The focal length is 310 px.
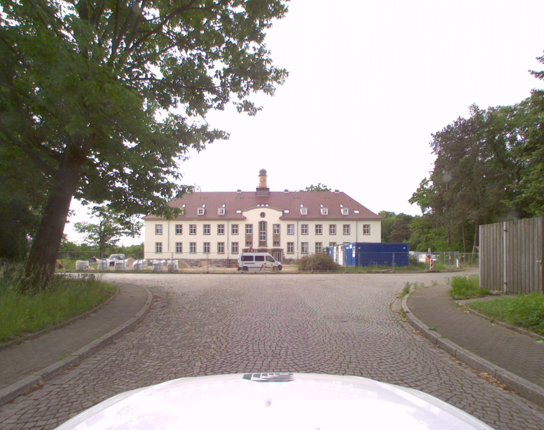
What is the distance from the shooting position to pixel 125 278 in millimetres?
21608

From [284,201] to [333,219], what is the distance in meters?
12.0

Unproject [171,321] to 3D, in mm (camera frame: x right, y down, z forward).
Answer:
(-2473, 2586, 7293)

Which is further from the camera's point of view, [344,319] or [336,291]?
[336,291]

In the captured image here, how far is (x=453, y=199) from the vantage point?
5132 cm

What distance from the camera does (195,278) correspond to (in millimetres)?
21953

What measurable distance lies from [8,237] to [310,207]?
5996 cm

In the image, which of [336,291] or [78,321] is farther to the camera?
[336,291]

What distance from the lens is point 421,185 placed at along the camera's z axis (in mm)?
72005

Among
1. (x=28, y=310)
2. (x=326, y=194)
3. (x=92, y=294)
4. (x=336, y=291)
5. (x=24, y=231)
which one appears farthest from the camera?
(x=326, y=194)

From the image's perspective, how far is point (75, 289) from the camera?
9327mm

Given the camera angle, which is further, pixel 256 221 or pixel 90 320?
pixel 256 221

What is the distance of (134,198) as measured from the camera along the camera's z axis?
954cm

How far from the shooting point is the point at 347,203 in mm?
70594

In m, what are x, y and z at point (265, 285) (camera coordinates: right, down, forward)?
(-0.35, 3.64, 15.75)

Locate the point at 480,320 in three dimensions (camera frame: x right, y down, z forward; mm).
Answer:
(4709, 2359, 6873)

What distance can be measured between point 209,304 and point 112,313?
2.98 meters

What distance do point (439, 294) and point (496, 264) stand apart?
7.06 feet

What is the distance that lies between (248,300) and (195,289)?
17.1ft

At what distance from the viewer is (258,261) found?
119 ft

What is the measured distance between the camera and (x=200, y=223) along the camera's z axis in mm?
65089

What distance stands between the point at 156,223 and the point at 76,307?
60.4 m

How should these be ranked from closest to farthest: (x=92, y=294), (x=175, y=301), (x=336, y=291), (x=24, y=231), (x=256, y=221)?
(x=92, y=294), (x=175, y=301), (x=336, y=291), (x=24, y=231), (x=256, y=221)
